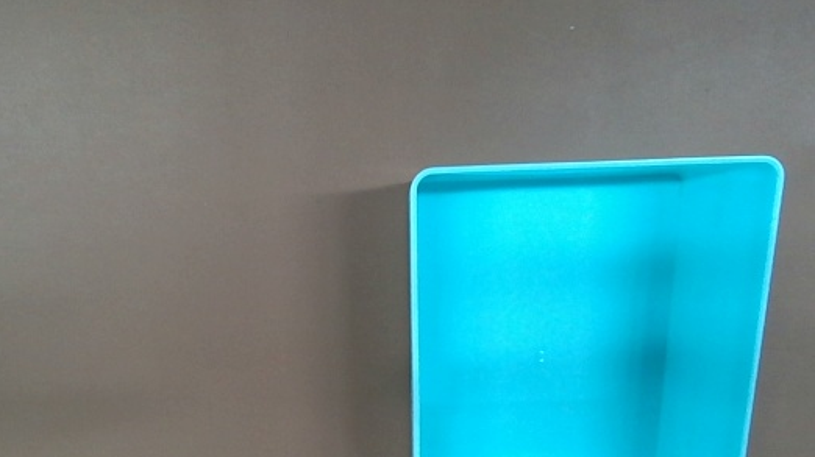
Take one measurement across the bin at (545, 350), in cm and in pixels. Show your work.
Real size ≈ 25.3 cm
Opposite edges: (413, 379), (756, 375)
Size in pixels = √((756 - 413)² + (379 - 375)²) = 343 px
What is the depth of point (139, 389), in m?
0.525
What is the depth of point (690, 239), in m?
0.483
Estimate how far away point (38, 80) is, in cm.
46.9
